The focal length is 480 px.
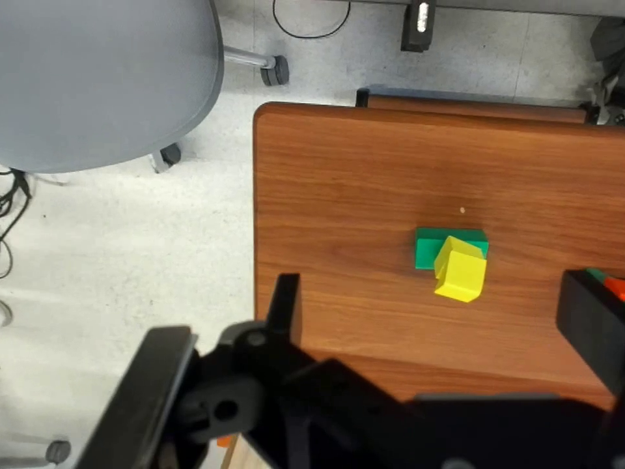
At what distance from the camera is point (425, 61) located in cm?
109.4

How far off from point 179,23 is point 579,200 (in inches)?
22.77

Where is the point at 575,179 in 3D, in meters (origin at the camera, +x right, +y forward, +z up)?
(0.226, 0.393, 0.047)

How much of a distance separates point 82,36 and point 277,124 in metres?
0.441

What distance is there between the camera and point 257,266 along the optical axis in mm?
484

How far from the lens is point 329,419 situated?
8.3 centimetres

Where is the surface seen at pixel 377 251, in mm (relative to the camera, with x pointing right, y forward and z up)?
(63, 452, -16)

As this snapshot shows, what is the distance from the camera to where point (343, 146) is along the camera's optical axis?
1.388ft

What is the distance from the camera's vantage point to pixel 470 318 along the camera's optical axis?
0.460m

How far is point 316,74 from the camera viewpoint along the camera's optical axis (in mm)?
1158

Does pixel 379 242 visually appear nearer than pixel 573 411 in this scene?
No

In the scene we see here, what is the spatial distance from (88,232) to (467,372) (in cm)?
128.1

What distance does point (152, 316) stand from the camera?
1.537m

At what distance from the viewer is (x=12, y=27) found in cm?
71.2

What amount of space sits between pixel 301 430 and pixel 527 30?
115.5 cm

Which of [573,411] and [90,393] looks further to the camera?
[90,393]

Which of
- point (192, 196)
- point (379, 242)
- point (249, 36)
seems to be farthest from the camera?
point (192, 196)
